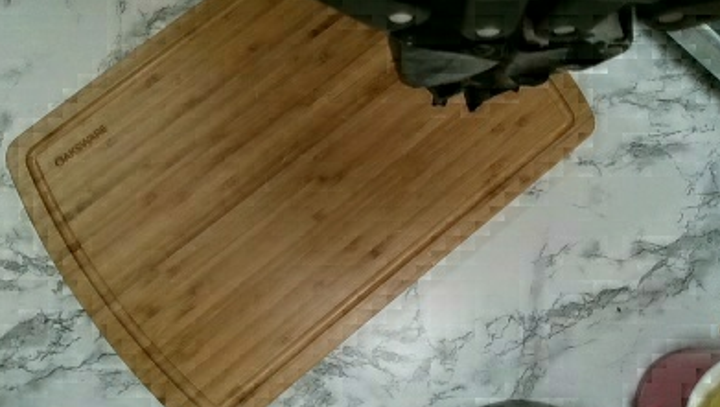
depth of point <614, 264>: 46 cm
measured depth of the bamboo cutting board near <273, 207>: 45 cm
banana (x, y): Banana not visible
